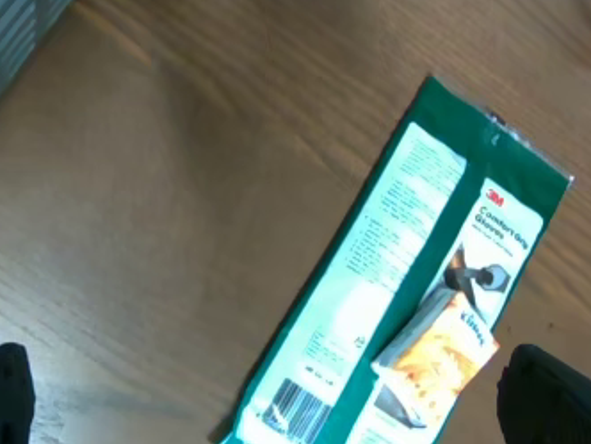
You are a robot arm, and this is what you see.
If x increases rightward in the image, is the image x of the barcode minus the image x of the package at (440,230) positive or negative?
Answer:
Negative.
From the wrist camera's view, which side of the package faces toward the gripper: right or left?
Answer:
Left.
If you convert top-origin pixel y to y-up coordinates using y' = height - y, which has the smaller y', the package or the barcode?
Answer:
The barcode.
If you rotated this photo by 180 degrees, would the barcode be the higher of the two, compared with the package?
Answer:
Yes.
